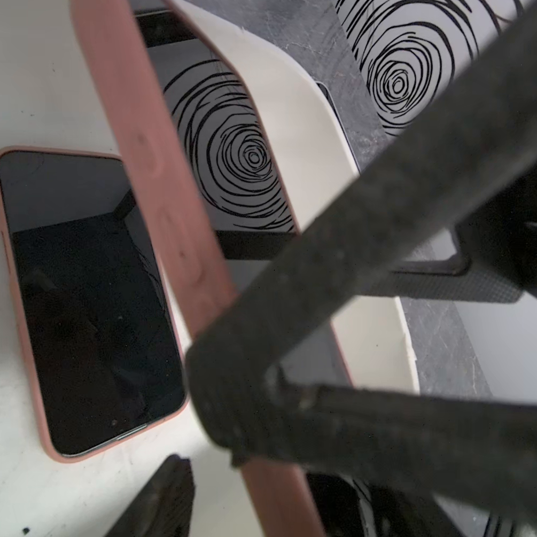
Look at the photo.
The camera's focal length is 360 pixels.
The pink-cased phone seen at (15, 148): left or right of the hand? Reply in plain English. -> It's left for the pink-cased phone seen at (15, 148).
What's the forward offset of the pink-cased phone seen at (15, 148) from the fingertips along the tool axis? Reply in plain English. -> About 12.8 cm along the axis.
which way in the cam pic up or down so the jaws face the pink-cased phone seen at (15, 148)
Reply in plain English. -> It has to go up to point at the pink-cased phone seen at (15, 148).
